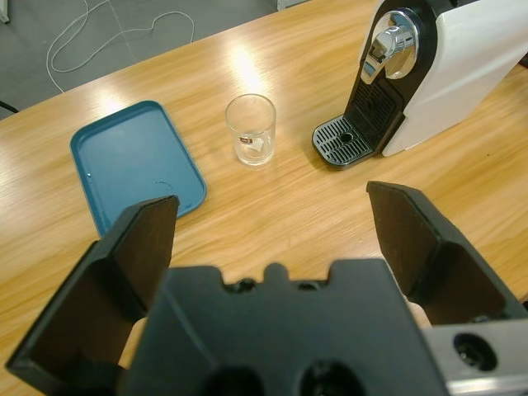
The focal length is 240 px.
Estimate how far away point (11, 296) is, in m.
0.34
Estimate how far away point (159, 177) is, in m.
0.40
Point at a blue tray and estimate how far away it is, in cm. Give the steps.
Position in the image: (133, 158)
Opposite edges: (83, 185), (186, 150)
Size in the image = sqrt((186 - 83)^2 + (185 - 150)^2) = 109 px
Physical size ≈ 17.1 cm
Distance = focal length * physical size / size in the image = 240 * 17.1 / 109 = 37.7 cm
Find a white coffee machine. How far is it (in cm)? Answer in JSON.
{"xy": [435, 55], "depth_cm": 23.5}
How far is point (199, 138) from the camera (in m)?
0.43
